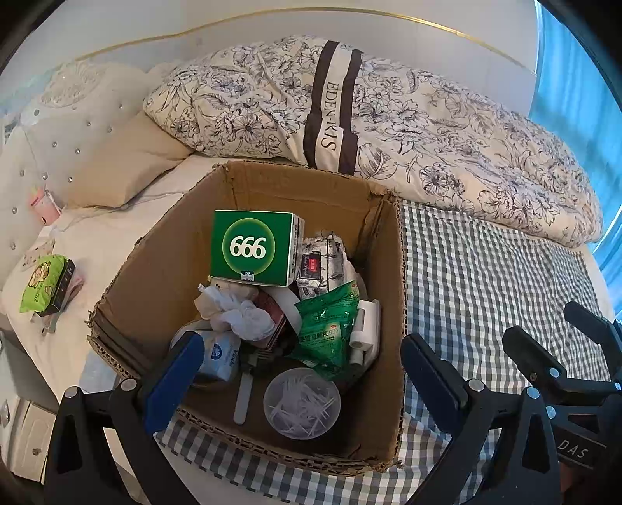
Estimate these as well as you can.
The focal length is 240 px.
Prompt: The crumpled white tissue at (237,315) to pixel (143,195), how far, in inches? A rough figure will do. Return JSON.
Response: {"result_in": 21}

Prompt: Pixel (281,208) to the cardboard box at (156,264), how far, in inches? A rough figure will do. Return JSON.
Response: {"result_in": 7}

Prompt: The green carton at (253,249) to pixel (131,260), how far, in inches? A rough figure will do. Return JSON.
Response: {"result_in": 5}

Prompt: Pixel (369,315) to pixel (234,276), how far, in inches? A rough figure will do. Return JSON.
Response: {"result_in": 6}

